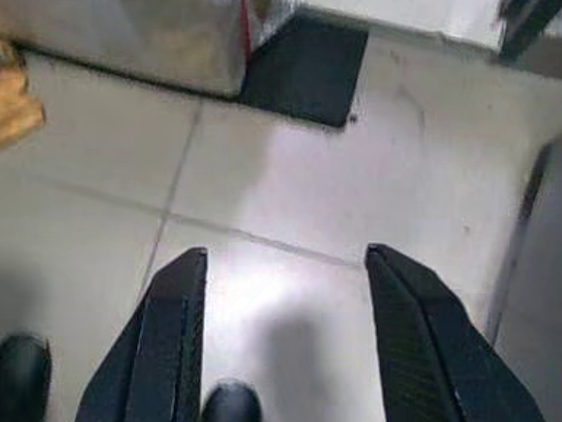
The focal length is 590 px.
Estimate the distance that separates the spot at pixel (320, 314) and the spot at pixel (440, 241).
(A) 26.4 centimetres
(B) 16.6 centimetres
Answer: (B) 16.6 centimetres
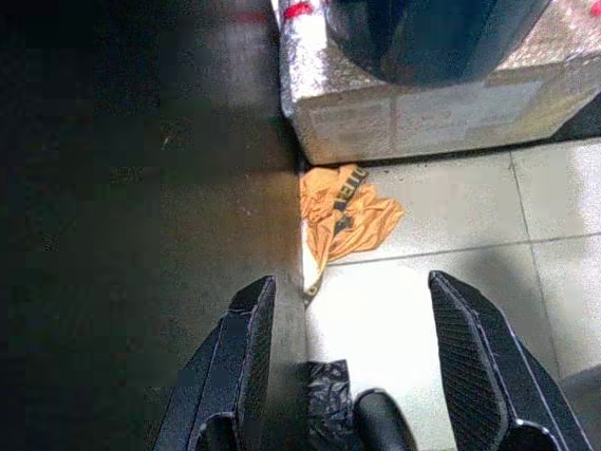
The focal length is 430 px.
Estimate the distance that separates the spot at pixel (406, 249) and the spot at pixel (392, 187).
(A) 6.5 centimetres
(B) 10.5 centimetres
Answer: (B) 10.5 centimetres
